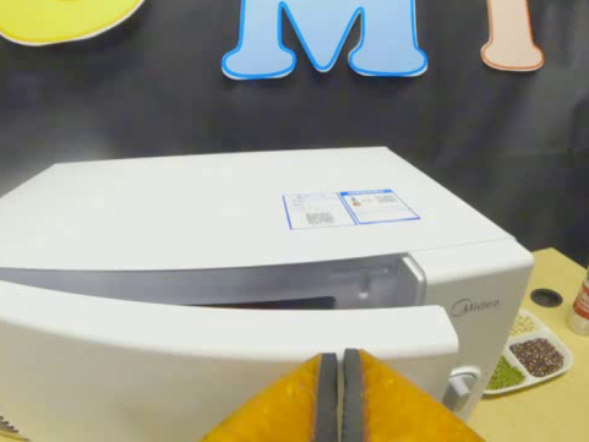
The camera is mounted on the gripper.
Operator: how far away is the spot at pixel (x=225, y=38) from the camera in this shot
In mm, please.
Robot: Approx. 564 millimetres
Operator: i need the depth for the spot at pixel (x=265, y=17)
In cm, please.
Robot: Approx. 56.2 centimetres
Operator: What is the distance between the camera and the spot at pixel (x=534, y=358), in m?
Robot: Approx. 0.420 metres
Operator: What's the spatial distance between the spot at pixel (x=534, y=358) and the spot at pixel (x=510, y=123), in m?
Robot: Approx. 0.540 metres
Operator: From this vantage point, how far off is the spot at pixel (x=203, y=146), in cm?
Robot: Approx. 62.5 centimetres
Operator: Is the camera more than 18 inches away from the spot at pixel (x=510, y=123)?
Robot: Yes
